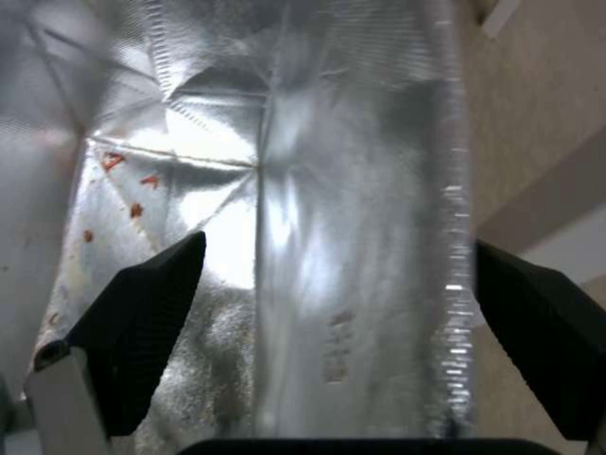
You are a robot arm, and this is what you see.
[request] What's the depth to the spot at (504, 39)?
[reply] 0.569 metres
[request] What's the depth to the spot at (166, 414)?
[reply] 0.264 metres
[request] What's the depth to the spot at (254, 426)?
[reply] 0.275 metres
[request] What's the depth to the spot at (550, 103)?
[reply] 0.532 metres
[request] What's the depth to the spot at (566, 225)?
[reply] 0.131 metres
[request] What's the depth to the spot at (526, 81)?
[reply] 0.539 metres
